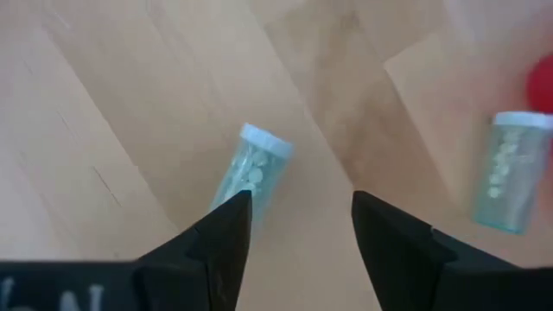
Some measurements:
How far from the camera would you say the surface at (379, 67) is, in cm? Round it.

15 cm.

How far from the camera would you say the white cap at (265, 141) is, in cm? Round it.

12 cm.

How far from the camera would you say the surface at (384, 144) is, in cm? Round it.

16 cm.

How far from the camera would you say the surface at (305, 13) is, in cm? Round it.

15 cm.

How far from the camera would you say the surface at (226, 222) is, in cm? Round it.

7 cm.

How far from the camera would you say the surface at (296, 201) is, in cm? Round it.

15 cm.

